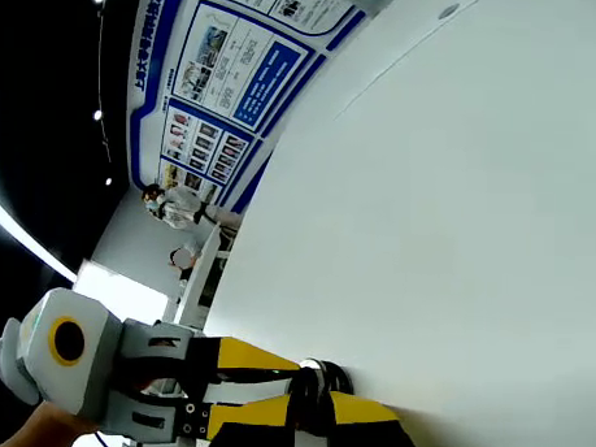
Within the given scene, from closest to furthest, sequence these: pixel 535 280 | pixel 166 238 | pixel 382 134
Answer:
pixel 535 280 < pixel 382 134 < pixel 166 238

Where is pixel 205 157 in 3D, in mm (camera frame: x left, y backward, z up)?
(1126, -3197, 832)

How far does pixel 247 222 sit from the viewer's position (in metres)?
0.698

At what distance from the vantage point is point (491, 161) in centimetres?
11.1

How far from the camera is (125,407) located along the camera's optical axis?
0.373 ft

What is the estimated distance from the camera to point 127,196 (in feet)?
13.096

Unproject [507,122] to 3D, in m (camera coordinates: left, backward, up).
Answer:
(-0.109, -0.108, 0.059)

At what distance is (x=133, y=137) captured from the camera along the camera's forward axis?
3043 mm

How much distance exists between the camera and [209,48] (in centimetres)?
195.5

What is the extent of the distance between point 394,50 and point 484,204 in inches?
13.89

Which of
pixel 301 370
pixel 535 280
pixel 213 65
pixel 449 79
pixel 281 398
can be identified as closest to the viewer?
pixel 535 280

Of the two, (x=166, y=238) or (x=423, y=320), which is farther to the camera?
(x=166, y=238)

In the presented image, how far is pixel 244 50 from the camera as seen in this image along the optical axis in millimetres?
1947

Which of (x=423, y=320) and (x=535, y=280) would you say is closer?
(x=535, y=280)

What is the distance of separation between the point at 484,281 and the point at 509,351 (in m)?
0.031

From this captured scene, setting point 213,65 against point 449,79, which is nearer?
point 449,79

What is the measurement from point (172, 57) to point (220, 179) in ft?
5.838

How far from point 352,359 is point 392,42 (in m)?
0.467

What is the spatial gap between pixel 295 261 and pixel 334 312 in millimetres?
108

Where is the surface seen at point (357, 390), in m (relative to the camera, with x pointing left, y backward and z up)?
(-0.030, -0.118, -0.083)

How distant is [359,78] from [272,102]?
2.189 meters

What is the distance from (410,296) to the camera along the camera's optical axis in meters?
0.121

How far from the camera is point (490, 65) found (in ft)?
0.445
